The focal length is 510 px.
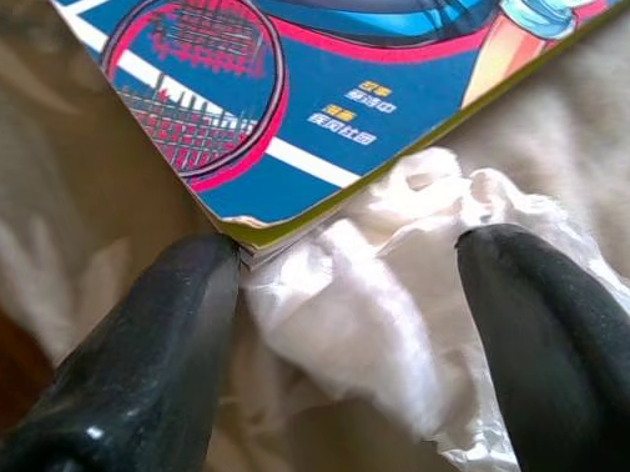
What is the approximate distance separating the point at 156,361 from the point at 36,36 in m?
0.116

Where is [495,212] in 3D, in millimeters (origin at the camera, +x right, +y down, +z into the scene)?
(42, -5, 116)

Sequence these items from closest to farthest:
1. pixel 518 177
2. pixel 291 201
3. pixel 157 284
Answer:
pixel 157 284, pixel 291 201, pixel 518 177

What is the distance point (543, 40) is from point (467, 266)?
0.066 m

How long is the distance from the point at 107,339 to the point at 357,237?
0.197 feet

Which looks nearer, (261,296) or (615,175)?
(261,296)

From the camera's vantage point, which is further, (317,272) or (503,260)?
(317,272)

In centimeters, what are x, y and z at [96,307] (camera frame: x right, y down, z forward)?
(-5.9, 2.0, 13.9)

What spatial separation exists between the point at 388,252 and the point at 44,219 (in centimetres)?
9.5

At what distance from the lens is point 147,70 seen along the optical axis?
0.114m

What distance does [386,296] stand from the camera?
0.343 ft

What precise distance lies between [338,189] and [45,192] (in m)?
0.084

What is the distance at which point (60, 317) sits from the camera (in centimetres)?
14.3

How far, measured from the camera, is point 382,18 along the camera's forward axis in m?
0.122

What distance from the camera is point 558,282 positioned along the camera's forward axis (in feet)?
0.232

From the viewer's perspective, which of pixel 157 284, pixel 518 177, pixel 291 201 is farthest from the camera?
pixel 518 177

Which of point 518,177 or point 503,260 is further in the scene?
point 518,177

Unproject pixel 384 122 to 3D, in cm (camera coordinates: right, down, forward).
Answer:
(1.6, -2.6, 11.3)

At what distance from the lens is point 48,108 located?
0.445 feet

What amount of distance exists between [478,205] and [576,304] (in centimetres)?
5.2

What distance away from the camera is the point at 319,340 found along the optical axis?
4.05 inches

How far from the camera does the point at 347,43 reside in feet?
0.393

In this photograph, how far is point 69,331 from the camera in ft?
0.467
